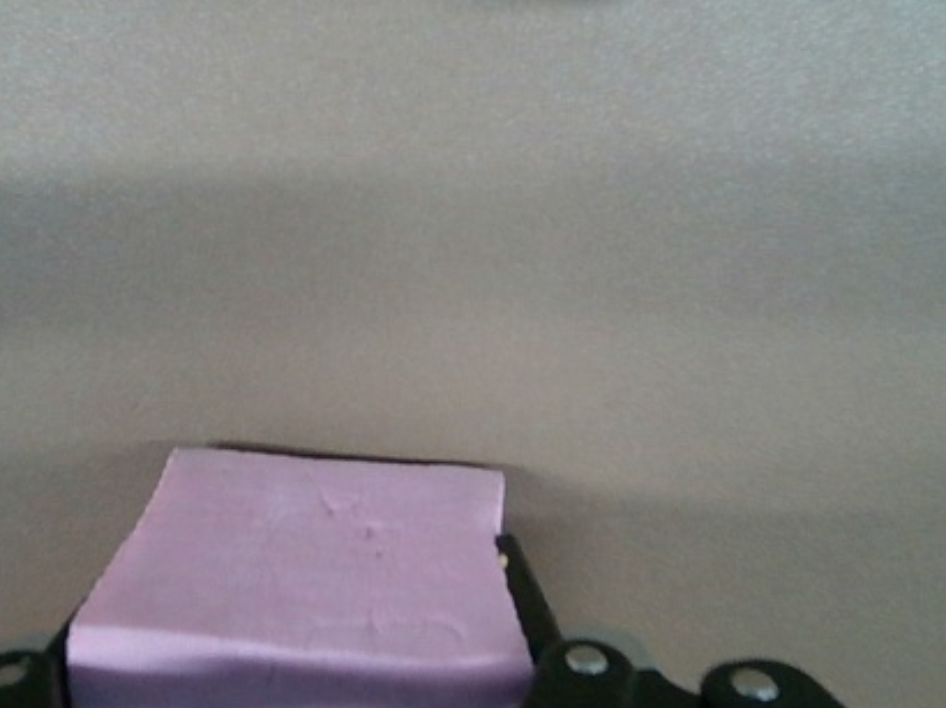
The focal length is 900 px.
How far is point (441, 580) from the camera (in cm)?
13.1
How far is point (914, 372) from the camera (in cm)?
16.3
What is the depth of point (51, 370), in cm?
17.7
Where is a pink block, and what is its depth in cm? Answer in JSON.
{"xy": [301, 628], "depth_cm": 11.7}
